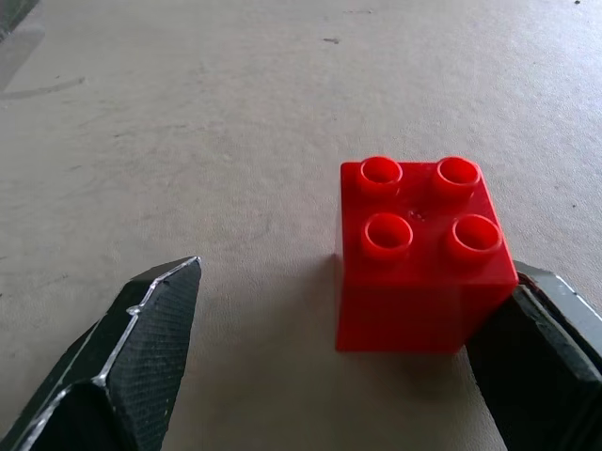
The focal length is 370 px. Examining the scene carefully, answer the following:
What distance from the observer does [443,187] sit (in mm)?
77

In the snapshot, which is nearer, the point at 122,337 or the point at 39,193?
the point at 122,337

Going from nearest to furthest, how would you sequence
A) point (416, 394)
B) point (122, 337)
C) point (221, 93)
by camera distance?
point (122, 337), point (416, 394), point (221, 93)

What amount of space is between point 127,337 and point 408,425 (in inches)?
2.47

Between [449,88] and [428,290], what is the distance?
121 millimetres

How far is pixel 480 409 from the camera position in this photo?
8.4 cm

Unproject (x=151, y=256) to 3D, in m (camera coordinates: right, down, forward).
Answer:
(-0.044, 0.009, 0.113)

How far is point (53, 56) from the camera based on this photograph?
18.7 cm

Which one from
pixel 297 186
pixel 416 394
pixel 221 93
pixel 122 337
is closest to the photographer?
pixel 122 337

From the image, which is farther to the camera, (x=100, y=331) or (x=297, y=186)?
(x=297, y=186)

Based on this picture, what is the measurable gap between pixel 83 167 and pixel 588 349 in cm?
15.4

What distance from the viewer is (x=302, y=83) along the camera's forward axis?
0.161m

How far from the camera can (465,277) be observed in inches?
2.73

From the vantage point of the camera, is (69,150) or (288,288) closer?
(288,288)

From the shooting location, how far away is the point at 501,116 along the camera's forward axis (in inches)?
5.78

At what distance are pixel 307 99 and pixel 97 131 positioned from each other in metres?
0.086

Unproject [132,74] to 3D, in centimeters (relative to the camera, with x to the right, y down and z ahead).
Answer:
(-7.7, -7.2, 17.2)

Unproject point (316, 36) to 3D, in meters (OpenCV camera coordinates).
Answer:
(0.010, -0.096, 0.185)

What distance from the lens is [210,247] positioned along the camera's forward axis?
4.51 inches

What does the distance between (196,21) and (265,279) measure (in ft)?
0.546

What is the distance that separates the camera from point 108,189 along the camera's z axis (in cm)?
13.0

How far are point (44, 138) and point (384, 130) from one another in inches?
5.32

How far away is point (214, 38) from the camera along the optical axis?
19.0 centimetres
